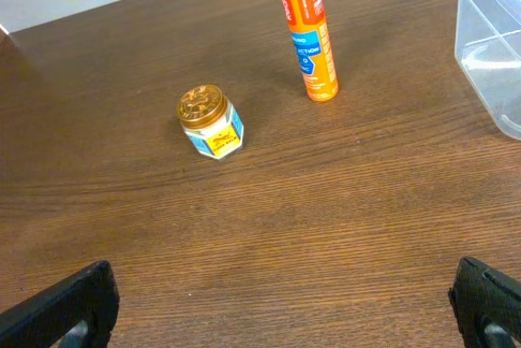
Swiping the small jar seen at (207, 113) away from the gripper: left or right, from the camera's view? Left.
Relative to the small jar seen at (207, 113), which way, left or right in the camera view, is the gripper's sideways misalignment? Right.
